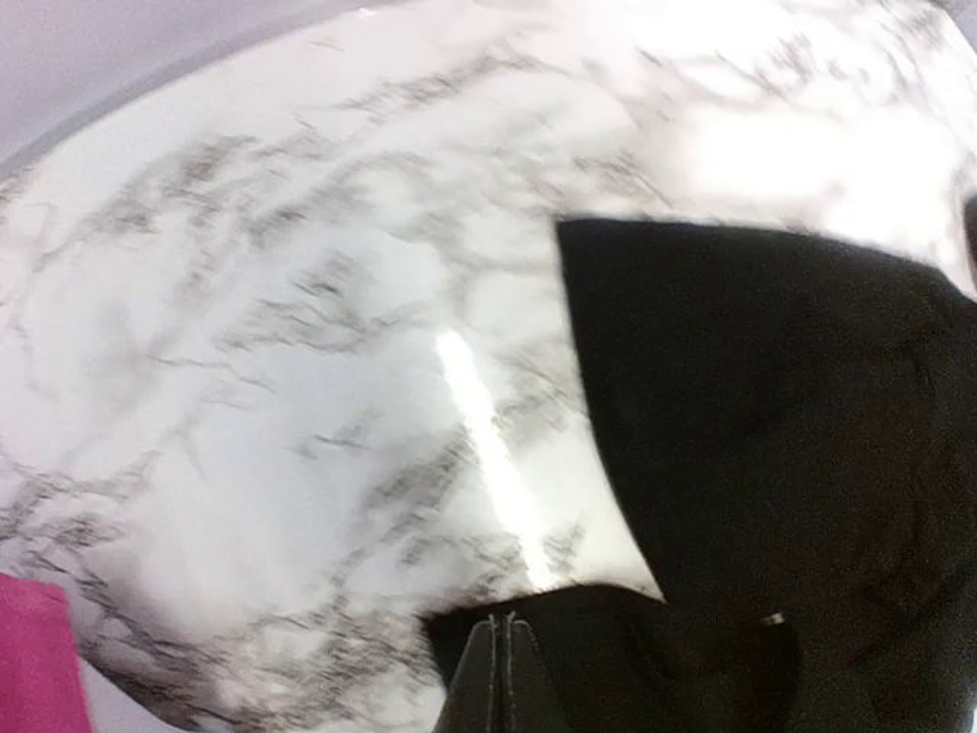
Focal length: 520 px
On which side, left or right, of the fingers is the black garment at x=782, y=381? Return JSON. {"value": "right"}
From this vantage point, how far off is the black garment at x=782, y=381 in cm? Return JSON. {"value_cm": 20.5}
